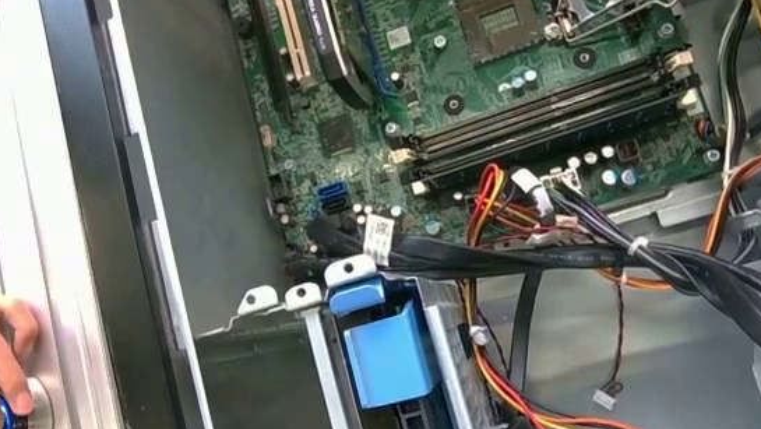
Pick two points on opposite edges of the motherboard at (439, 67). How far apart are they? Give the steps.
True span ≈ 25.0 cm
Edges: (252, 94), (683, 34)
Span in pixels = √((683 - 252)² + (94 - 34)²) = 435 px
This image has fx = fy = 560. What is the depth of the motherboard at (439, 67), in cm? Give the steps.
Depth = focal length × true span / span in pixels = 560 × 25.0 / 435 = 32.2 cm
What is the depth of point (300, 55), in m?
0.329
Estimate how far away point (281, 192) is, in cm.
33.4
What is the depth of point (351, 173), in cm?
33.0
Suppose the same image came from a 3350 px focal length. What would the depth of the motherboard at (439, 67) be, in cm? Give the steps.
Depth = focal length × true span / span in pixels = 3350 × 25.0 / 435 = 192.5 cm
